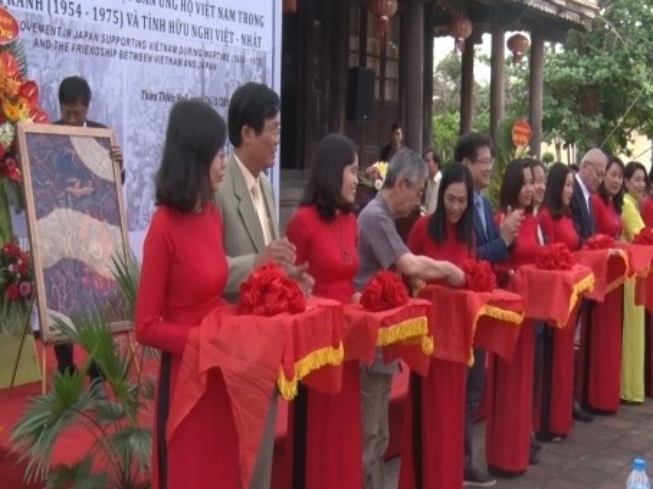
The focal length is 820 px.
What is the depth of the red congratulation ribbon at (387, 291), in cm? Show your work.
Edge pixels: (360, 296), (409, 296)
True span ≈ 20.0 cm
Span in the image = 409 − 360 = 49 px
Distance = focal length × true span ÷ span in the image = 820 × 20.0 ÷ 49 = 334.7 cm
